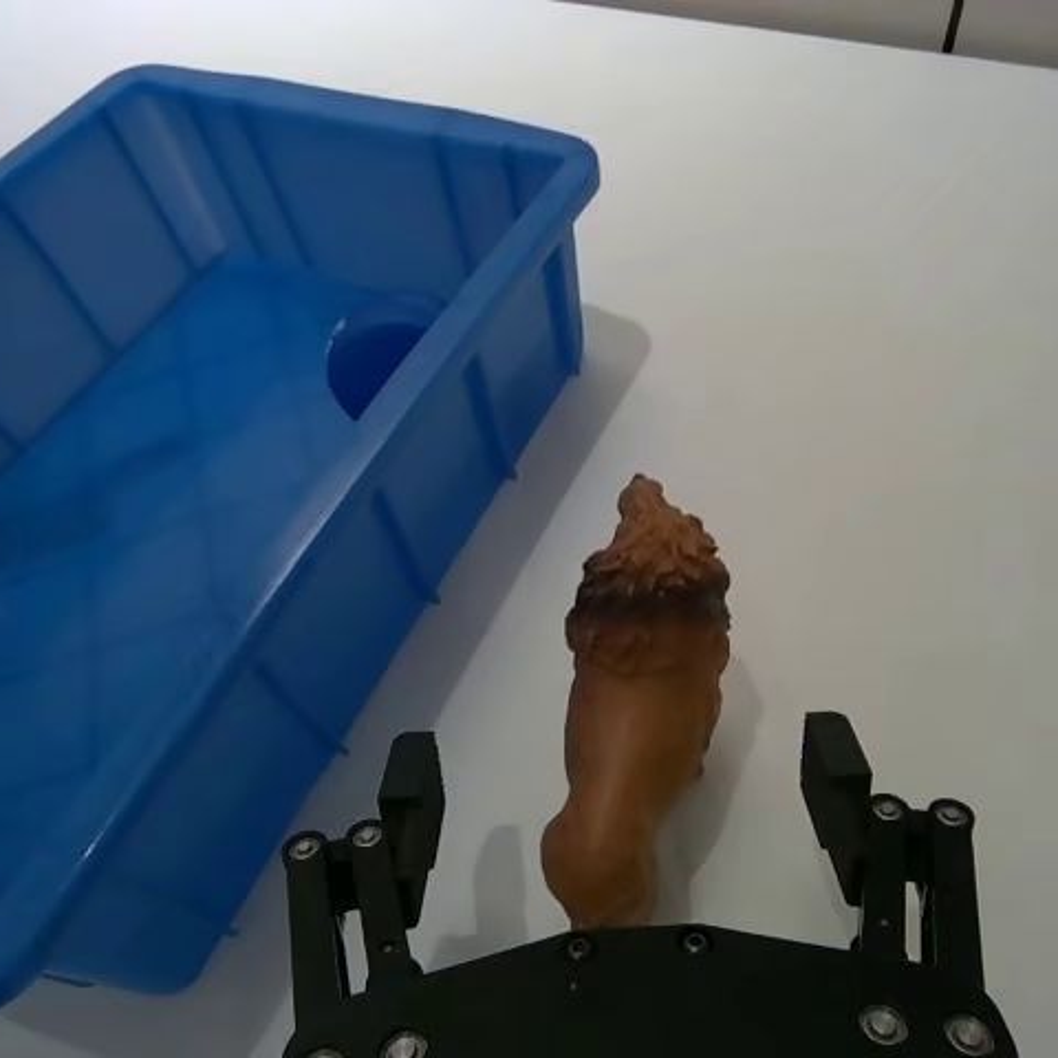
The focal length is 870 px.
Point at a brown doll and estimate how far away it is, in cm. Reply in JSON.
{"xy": [642, 730], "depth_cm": 16.6}
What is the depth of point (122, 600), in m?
0.250
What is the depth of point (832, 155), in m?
0.352
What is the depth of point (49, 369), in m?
0.287
